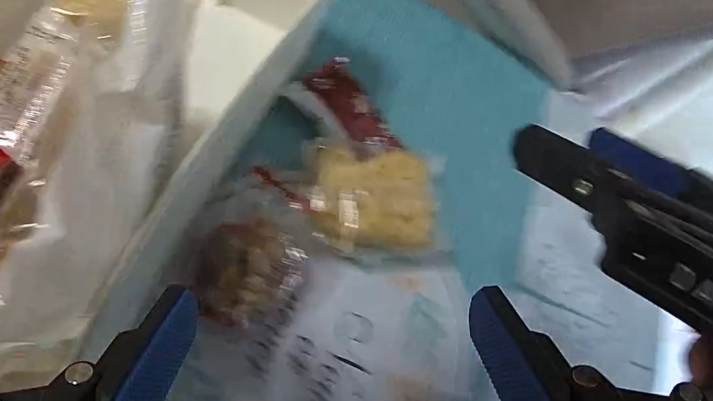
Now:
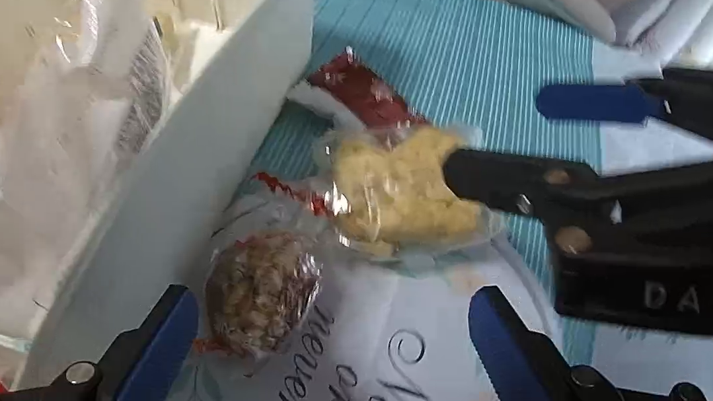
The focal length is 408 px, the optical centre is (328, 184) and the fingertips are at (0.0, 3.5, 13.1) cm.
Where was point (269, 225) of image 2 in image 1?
[254, 210]
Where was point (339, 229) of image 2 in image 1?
[314, 225]
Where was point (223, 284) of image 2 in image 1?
[217, 261]
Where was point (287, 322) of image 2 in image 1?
[271, 300]
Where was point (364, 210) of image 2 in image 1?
[337, 212]
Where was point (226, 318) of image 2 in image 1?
[219, 291]
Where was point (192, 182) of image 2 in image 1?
[204, 182]
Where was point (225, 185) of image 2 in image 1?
[222, 172]
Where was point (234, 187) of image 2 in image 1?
[227, 170]
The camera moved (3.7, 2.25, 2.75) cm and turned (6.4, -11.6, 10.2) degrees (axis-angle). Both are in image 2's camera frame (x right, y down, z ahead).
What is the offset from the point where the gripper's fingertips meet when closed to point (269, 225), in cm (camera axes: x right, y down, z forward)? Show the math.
In image 1: (254, 210)
Lens distortion: small
Corrected for the turn = (254, 210) rotated by (-6.4, 11.6, -10.2) degrees = (346, 261)
Shift in x = 346 - 269 = 77 px
Pixels from centre = 346 - 328 = 18 px
Depth = (focal length * move right - pixels from centre * move ahead) / shift = (408 * 3.7 - 18 * 2.75) / 77 = (1509.6 - 49.5) / 77 = 1460.1 / 77 = 19.0 cm
Right of the camera = (x - centre x) * depth / focal length = (269 - 328) * 19.0 / 408 = -2.7 cm
Down from the camera = (y - centre y) * depth / focal length = (225 - 184) * 19.0 / 408 = 1.9 cm
Offset = (right, down, depth) - fingertips = (-2.7, 1.9, 19.0) - (0.0, 3.5, 13.1) = (-2.7, -1.6, 5.9) cm
Would closing now pinch that exact spot? no
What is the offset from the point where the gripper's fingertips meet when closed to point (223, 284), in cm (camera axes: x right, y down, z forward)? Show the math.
In image 1: (217, 261)
Lens distortion: small
Corrected for the turn = (217, 261) rotated by (-6.4, 11.6, -10.2) degrees = (319, 318)
Shift in x = 319 - 223 = 96 px
Pixels from centre = 319 - 328 = -9 px
Depth = (focal length * move right - pixels from centre * move ahead) / shift = (408 * 3.7 - (-9) * 2.75) / 96 = (1509.6 - (-24.75)) / 96 = 1534.35 / 96 = 16.0 cm
Right of the camera ≈ -4.3 cm
Down from the camera ≈ 4.1 cm
Offset = (right, down, depth) - fingertips = (-4.3, 4.1, 16.0) - (0.0, 3.5, 13.1) = (-4.3, 0.6, 2.9) cm
Would closing now pinch that exact spot? no
